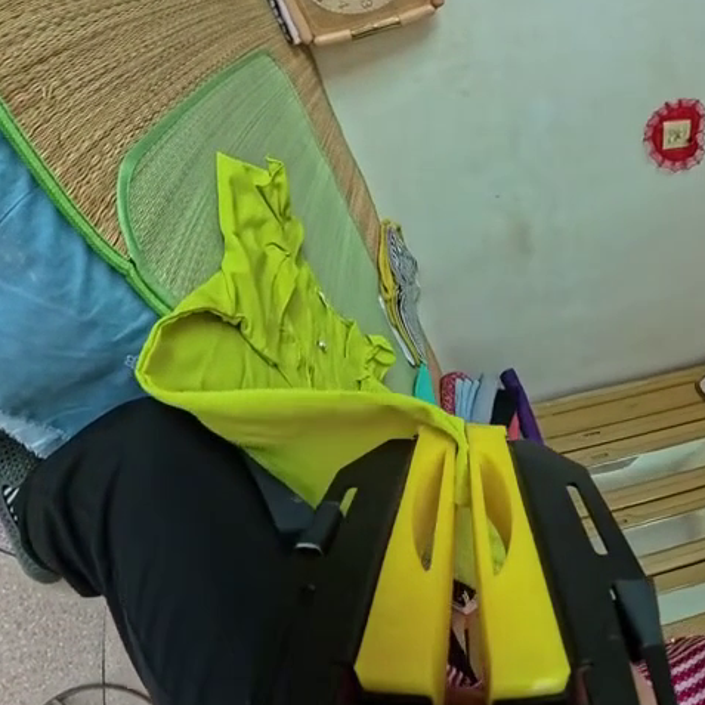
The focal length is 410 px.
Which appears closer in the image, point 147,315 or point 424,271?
point 147,315

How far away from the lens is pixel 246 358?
503mm

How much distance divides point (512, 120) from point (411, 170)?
39.4 centimetres

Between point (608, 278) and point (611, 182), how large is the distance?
0.53 metres

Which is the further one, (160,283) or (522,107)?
(522,107)

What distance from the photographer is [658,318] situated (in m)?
1.88

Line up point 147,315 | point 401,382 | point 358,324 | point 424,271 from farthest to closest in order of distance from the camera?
point 424,271 → point 401,382 → point 358,324 → point 147,315

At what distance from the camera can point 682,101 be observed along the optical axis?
1070 millimetres

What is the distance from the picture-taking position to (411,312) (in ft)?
4.86

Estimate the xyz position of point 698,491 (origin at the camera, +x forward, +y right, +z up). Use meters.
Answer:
(1.662, 1.914, -0.711)

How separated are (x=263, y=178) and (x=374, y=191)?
93.7 centimetres

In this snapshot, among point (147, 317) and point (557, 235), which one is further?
point (557, 235)

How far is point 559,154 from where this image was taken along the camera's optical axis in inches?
52.61

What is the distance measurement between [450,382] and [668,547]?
154.1 centimetres

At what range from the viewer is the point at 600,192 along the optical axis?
4.649 ft

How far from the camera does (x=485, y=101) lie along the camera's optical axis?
1234 millimetres

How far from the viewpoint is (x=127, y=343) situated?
16.41 inches

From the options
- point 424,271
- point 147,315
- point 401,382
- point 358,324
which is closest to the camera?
point 147,315

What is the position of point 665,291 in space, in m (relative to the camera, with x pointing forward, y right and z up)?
(1.732, 1.568, 0.395)

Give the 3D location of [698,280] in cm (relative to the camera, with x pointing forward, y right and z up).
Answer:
(164.1, 172.3, 47.7)

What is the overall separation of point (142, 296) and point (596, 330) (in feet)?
7.22

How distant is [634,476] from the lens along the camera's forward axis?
191.7 cm

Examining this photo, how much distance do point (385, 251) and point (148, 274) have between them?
1.12m
